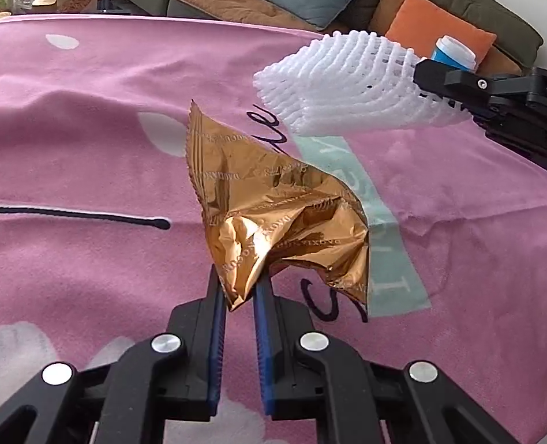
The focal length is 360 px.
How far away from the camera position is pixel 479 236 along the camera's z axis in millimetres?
237

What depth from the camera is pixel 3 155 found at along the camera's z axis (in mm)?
137

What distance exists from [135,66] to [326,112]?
5.82 inches

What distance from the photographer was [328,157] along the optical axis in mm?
235

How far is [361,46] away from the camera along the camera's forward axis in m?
0.181

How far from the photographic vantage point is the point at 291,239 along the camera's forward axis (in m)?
0.109

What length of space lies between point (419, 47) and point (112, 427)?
1.325 meters

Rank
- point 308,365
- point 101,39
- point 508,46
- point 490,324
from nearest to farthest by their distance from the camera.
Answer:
point 308,365 → point 490,324 → point 101,39 → point 508,46

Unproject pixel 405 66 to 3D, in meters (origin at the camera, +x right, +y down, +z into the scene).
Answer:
(0.076, -0.085, 0.175)

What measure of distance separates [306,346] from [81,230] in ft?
0.347

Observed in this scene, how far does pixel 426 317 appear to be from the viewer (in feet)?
0.568

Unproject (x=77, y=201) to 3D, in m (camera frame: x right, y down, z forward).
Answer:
(-0.087, -0.008, 0.140)

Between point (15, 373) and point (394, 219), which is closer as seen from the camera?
point (15, 373)

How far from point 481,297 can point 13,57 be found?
36.4cm

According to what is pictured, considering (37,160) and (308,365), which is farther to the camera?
(37,160)

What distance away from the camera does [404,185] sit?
0.243 metres

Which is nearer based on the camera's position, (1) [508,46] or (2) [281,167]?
(2) [281,167]

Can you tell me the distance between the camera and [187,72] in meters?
0.239

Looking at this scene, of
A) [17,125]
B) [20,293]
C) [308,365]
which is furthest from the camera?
[17,125]

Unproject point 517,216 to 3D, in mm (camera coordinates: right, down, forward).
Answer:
(233, 2, 279)

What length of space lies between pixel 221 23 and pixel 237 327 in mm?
296

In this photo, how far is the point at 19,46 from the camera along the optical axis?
19.5 cm
